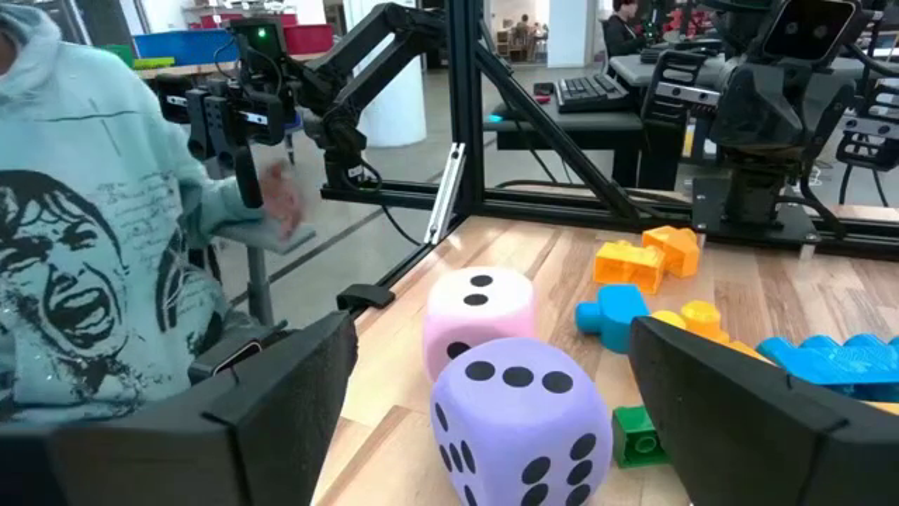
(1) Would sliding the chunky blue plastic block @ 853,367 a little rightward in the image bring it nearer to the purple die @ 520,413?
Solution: no
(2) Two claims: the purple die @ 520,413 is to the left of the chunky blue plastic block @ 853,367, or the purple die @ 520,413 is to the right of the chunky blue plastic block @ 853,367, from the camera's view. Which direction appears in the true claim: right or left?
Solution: left
